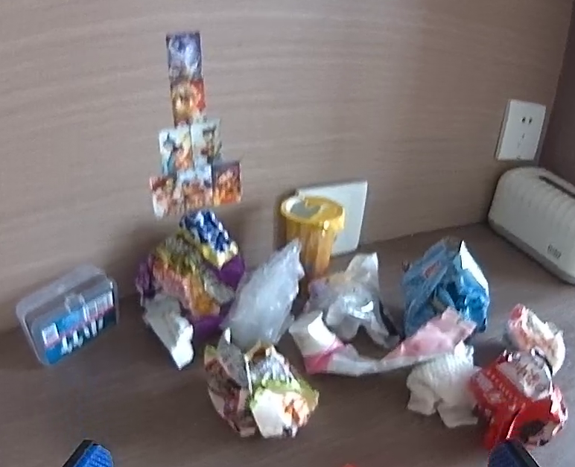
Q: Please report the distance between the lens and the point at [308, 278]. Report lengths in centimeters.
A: 42.9cm.
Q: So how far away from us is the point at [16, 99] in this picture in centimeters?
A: About 30.1cm from the camera.
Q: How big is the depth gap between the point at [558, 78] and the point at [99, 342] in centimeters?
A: The point at [558, 78] is farther by 18.7cm.
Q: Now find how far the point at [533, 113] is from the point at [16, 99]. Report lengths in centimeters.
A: That's roughly 60.3cm.
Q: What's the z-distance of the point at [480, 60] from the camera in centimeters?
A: 48.3cm from the camera.
